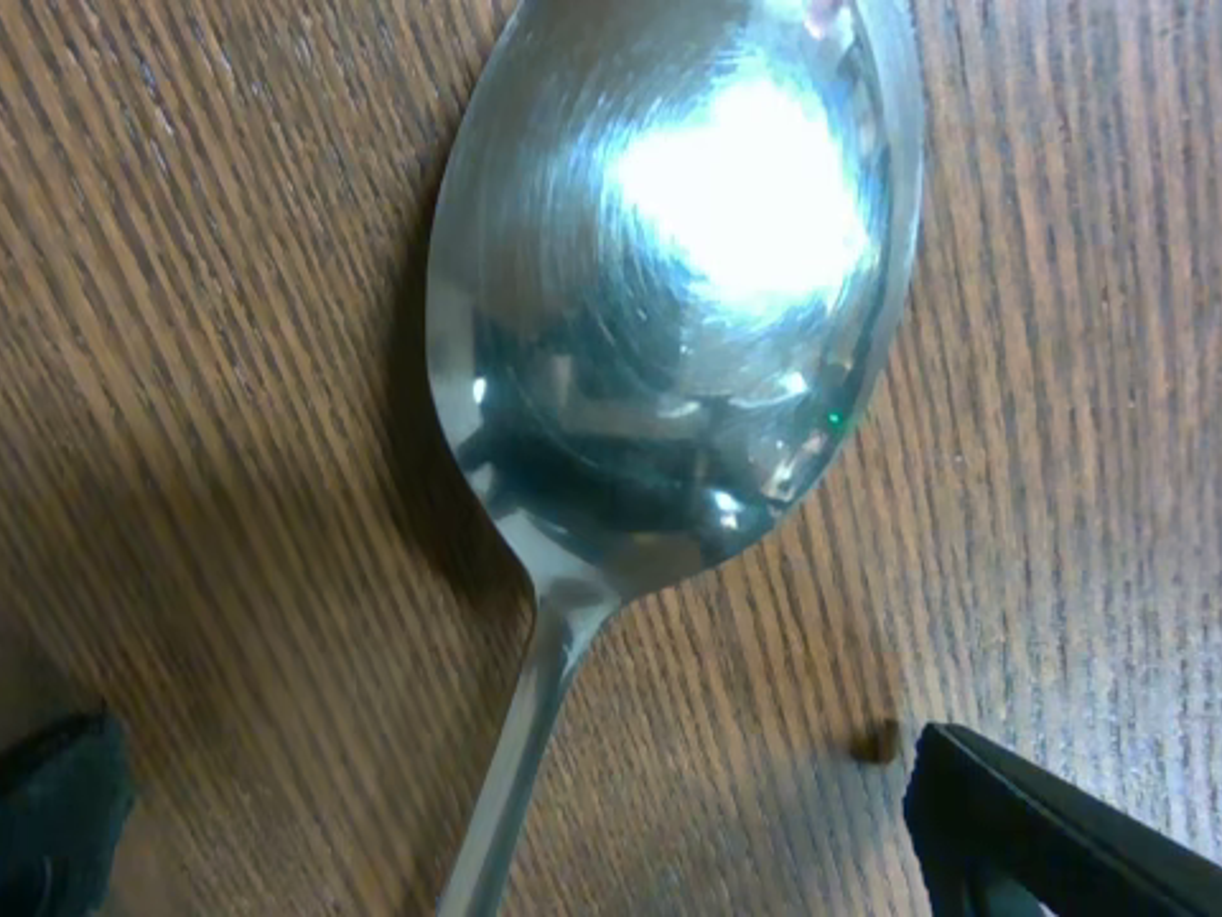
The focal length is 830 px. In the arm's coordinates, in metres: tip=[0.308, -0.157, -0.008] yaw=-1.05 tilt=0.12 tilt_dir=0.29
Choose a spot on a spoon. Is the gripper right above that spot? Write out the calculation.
Spoon: pixel (678, 220)
Where the gripper would land: (507, 742)
Gap right in the image ≈ 0.015 m
Gap up in the image ≈ 0.059 m
Image right, in the arm's axes = (cos(yaw), sin(yaw)) = (cos(-1.05), sin(-1.05)) = (0.498, -0.867)
Image up, in the arm's axes = (-sin(yaw), cos(yaw)) = (0.867, 0.498)
Move = gap right · image right + gap up · image up = 0.015 · (0.498, -0.867) + 0.059 · (0.867, 0.498) = (0.059, 0.016) m
New position = tip + move = (0.308, -0.157) + (0.059, 0.016) = (0.367, -0.141) m
Length of the move = √(0.059² + 0.016²) = 0.061 m
Lined up (within 0.02 m)? 0.061 ≥ 0.02, so no
